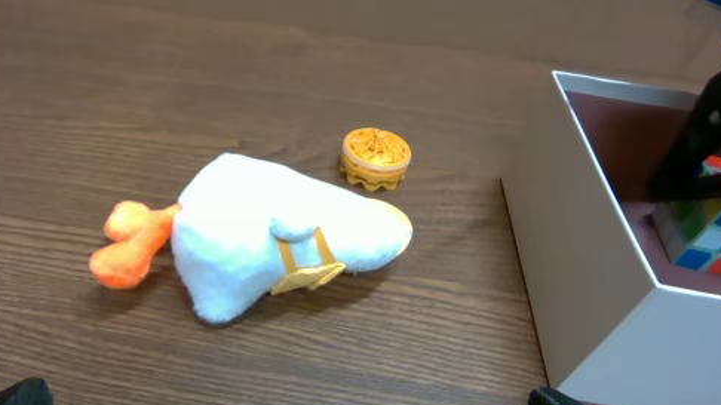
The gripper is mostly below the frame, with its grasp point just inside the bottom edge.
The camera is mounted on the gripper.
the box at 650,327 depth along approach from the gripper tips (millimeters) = 88
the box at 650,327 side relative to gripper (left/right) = right
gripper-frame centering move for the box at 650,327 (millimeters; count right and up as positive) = 148, -49
